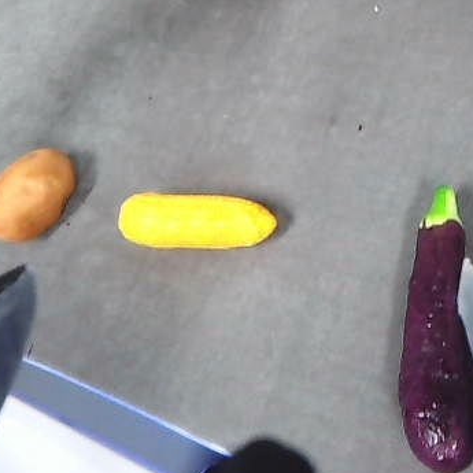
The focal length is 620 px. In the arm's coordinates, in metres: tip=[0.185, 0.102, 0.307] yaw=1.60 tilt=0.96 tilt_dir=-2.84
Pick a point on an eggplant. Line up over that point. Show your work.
Eggplant: at (439, 392)
Spot straight below the gripper: (422, 436)
Gap right in the picture ~ 0.013 m
Gap up in the picture ~ 0.022 m
Picture right, in the arm's axes = (cos(yaw), sin(yaw)) = (cos(1.60), sin(1.60)) = (-0.029, 1.000)
Picture up, in the arm's axes = (-sin(yaw), cos(yaw)) = (-1.000, -0.029)
Move = gap right * picture right + gap up * picture up = 0.013 * (-0.029, 1.000) + 0.022 * (-1.000, -0.029) = (-0.022, 0.012) m
New position = tip + move = (0.185, 0.102) + (-0.022, 0.012) = (0.163, 0.114) m
Distance to move = sqrt((-0.022)**2 + 0.012**2) = 0.025 m
Lined up to begin with (within 0.02 m)? 0.025 >= 0.02, so no
